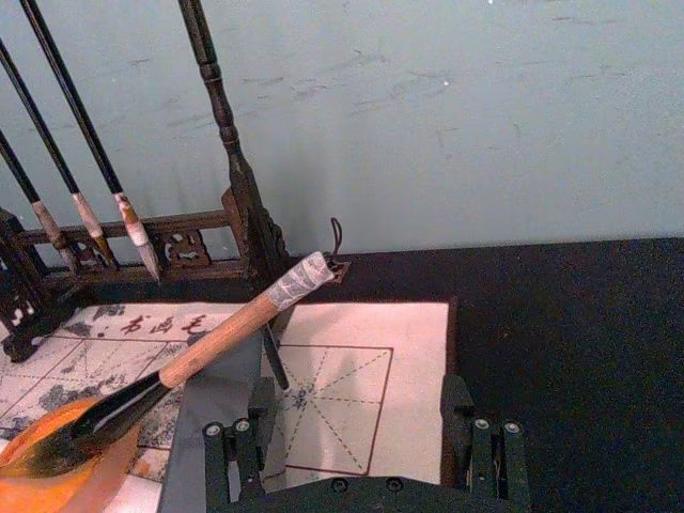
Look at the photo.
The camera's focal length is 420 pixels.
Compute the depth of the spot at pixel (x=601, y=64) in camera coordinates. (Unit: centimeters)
30.8 centimetres
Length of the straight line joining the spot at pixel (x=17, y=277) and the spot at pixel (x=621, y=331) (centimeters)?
49.9 centimetres
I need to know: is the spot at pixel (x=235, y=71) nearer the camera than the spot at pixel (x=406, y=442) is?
no
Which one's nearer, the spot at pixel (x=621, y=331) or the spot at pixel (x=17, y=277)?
the spot at pixel (x=621, y=331)
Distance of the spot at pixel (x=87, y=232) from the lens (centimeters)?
35.2 centimetres
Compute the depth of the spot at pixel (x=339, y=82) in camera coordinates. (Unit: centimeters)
36.0 centimetres
